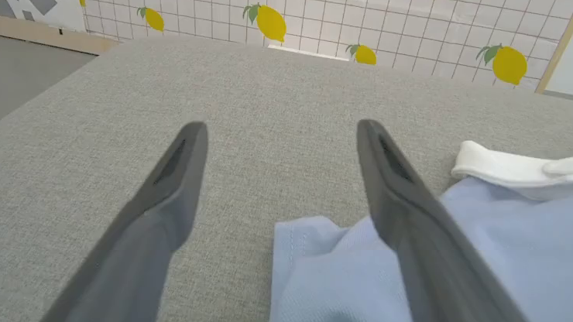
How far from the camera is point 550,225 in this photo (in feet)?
0.64

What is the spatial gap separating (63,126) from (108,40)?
0.89 m

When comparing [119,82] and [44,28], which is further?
[44,28]

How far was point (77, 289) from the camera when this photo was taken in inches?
2.46

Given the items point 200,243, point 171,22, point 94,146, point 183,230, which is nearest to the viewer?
point 183,230

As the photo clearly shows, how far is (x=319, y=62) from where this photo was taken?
0.43 m

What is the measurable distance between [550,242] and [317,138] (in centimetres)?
16.9

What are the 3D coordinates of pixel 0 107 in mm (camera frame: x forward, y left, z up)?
(892, 722, 130)

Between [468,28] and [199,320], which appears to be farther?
[468,28]

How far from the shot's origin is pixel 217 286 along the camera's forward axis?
0.21 metres

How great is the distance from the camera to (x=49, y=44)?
1.13 metres

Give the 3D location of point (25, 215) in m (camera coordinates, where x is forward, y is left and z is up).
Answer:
(0.237, 0.168, -0.035)

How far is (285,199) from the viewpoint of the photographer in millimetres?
262

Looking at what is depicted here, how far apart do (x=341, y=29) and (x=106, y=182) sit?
0.78 metres

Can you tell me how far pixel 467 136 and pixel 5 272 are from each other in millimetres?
349

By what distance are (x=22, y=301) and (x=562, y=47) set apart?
1.05 meters

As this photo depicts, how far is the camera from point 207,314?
0.20 metres

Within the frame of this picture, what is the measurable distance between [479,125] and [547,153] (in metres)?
0.06

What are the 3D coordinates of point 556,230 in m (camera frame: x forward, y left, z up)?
(0.194, -0.132, -0.033)

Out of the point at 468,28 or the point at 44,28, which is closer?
the point at 468,28

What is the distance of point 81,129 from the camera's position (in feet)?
1.00

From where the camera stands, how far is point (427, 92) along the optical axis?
0.40 metres

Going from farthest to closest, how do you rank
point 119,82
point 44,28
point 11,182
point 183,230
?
point 44,28 > point 119,82 > point 11,182 > point 183,230
